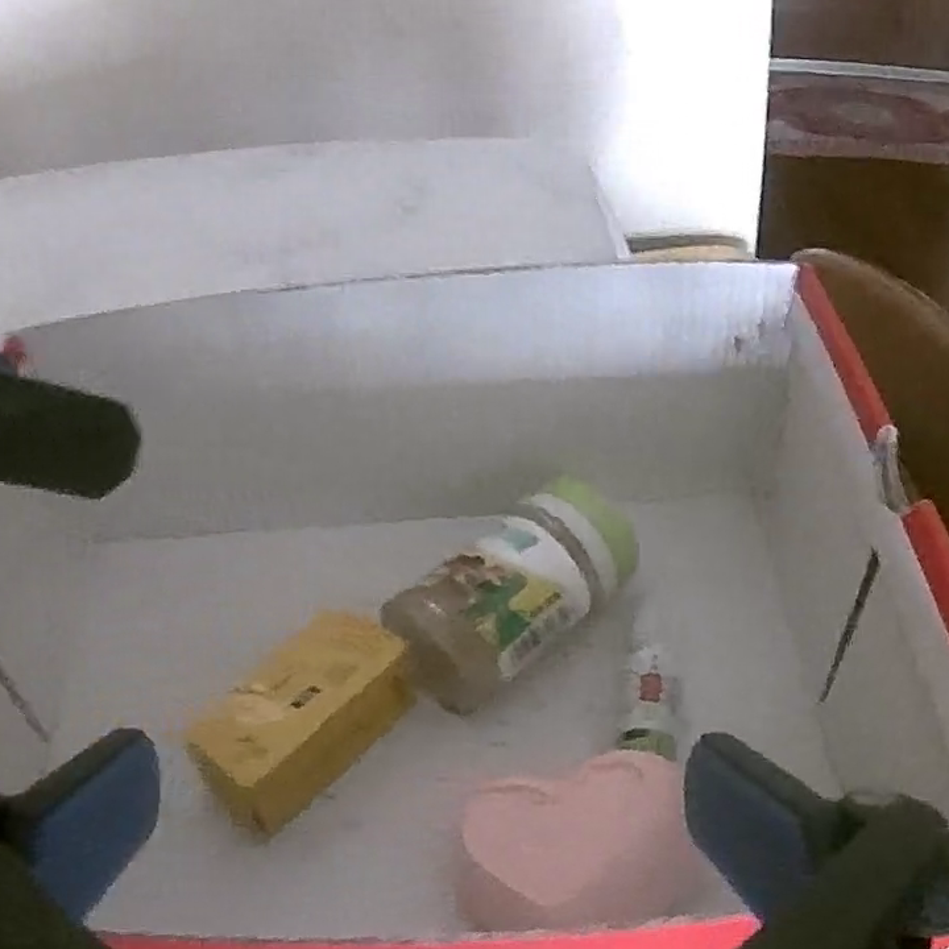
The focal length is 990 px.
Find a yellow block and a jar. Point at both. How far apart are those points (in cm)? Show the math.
Yellow block: pixel (326, 697), depth: about 29.7 cm
Jar: pixel (501, 603), depth: about 30.4 cm
Gap across the image: about 6.1 cm
Depth gap = 30.4 - 29.7 = 0.7 cm
Straight-line distance = sqrt(gap across the image^2 + depth gap^2) = sqrt(6.1^2 + 0.7^2) = 6.1 cm
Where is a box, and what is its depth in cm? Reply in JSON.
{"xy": [332, 435], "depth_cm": 36.1}
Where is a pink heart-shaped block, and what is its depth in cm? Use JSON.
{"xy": [575, 852], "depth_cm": 25.1}
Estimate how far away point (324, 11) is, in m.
1.183
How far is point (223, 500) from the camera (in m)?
0.383
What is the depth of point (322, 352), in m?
0.336
